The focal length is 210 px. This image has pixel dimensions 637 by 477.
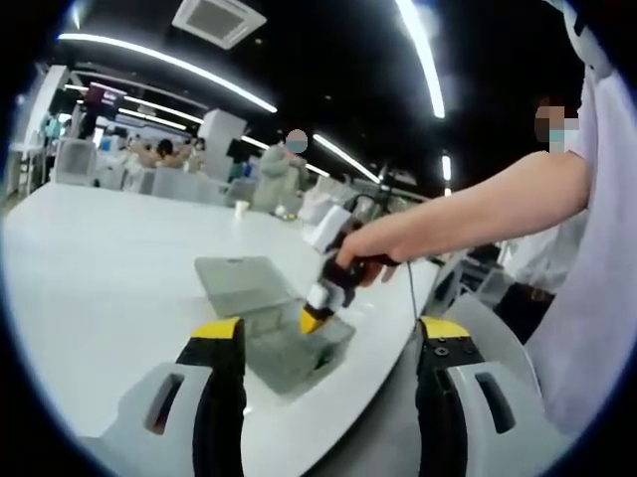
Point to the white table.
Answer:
[90, 259]

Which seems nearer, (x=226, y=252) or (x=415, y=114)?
(x=226, y=252)

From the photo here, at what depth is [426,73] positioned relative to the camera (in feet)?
5.350

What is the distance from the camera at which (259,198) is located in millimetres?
1637

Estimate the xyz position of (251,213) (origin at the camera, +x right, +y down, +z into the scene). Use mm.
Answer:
(-508, -124, 1372)

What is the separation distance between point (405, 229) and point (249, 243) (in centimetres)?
62.1

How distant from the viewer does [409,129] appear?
350.1 centimetres

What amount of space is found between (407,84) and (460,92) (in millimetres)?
783

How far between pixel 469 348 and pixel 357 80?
139.21 inches

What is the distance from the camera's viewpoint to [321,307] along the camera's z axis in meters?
0.260

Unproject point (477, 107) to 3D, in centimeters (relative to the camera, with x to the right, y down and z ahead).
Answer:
(215.8, -177.0, 206.3)

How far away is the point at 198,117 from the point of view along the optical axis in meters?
4.542

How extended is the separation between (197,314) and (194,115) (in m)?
6.381

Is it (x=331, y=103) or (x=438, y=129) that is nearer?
(x=438, y=129)

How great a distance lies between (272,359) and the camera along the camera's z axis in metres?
0.245

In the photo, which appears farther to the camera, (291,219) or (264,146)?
(264,146)

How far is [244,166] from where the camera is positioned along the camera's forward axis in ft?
12.041

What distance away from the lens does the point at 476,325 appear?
0.237 meters
